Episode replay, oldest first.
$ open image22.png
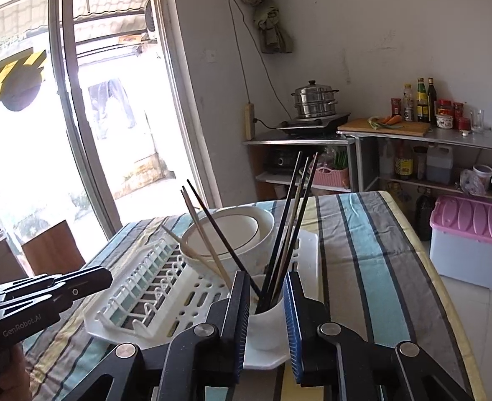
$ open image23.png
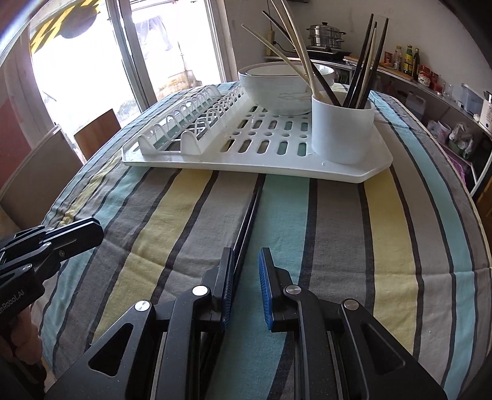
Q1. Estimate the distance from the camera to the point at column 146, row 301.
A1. 2.6 inches, roughly.

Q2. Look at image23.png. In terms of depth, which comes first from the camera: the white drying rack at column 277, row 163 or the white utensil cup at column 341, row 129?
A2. That's the white utensil cup.

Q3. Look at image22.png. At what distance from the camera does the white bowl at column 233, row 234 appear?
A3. Looks like 16.9 inches.

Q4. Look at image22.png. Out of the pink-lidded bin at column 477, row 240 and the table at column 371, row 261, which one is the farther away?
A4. The pink-lidded bin is further away.

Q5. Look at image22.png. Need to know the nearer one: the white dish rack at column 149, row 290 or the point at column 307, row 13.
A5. Closer: the white dish rack at column 149, row 290

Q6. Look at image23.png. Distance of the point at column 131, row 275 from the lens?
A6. The depth is 5.5 inches.

